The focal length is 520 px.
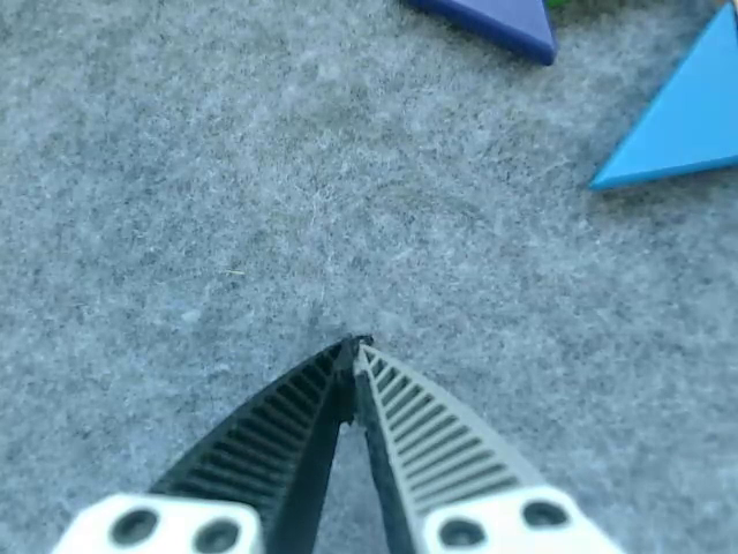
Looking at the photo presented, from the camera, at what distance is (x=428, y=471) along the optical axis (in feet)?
0.28

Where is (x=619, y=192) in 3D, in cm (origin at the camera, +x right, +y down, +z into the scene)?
(6.0, -2.0, 12.5)

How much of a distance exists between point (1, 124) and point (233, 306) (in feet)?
0.34

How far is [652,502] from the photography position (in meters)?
0.12

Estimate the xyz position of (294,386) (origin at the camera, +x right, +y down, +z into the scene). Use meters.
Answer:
(-0.016, 0.023, 0.111)

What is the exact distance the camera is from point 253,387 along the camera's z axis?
144mm

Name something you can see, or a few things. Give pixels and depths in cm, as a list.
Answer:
- blue triangle [680,121]: 11.5 cm

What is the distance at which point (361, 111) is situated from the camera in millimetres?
142

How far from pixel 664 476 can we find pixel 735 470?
1.5 centimetres

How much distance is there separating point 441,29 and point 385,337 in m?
0.08

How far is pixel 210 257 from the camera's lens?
0.491ft

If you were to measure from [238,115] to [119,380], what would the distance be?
0.278ft

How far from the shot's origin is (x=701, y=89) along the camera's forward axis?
4.50 inches

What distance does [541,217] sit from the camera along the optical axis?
0.13m

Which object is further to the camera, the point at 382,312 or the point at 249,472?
the point at 382,312

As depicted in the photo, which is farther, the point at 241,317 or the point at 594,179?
the point at 241,317

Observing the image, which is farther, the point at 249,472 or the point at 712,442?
the point at 712,442

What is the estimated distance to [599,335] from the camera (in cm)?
12.4
